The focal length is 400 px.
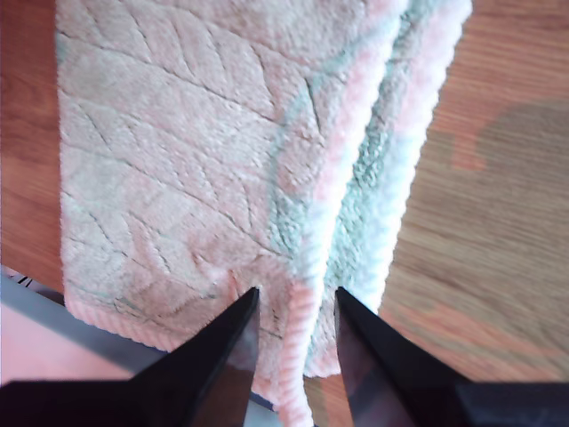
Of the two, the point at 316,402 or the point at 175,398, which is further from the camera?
the point at 316,402

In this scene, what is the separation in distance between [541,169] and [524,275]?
35 mm

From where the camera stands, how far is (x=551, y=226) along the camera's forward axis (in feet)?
0.40

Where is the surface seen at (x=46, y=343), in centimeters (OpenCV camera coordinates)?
(-15.7, 8.2, 26.0)

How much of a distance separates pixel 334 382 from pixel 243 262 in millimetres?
68

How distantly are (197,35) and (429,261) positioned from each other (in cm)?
11.0

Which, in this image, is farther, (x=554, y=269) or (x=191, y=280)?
(x=191, y=280)

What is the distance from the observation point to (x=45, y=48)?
178 mm

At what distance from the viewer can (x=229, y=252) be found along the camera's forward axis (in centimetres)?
16.0

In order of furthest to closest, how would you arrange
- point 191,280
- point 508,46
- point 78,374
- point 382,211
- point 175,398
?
point 78,374, point 191,280, point 382,211, point 508,46, point 175,398

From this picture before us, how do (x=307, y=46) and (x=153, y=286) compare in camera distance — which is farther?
(x=153, y=286)

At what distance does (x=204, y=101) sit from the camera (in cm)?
14.3

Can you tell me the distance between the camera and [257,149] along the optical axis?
14.1 cm

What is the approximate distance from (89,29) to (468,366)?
18.7cm

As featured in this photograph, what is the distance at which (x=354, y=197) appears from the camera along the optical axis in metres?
0.14

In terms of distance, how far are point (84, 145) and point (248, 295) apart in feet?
0.34

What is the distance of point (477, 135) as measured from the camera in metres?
0.12

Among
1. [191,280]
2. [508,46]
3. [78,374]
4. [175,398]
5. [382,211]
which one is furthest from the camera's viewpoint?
[78,374]

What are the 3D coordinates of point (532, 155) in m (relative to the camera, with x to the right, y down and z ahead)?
(0.070, -0.018, 0.117)

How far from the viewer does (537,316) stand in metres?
0.13

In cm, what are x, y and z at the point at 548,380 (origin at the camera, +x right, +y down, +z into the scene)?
(8.8, 5.6, 13.7)

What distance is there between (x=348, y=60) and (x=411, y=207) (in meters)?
0.05

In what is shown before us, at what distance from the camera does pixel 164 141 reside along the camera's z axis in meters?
0.16
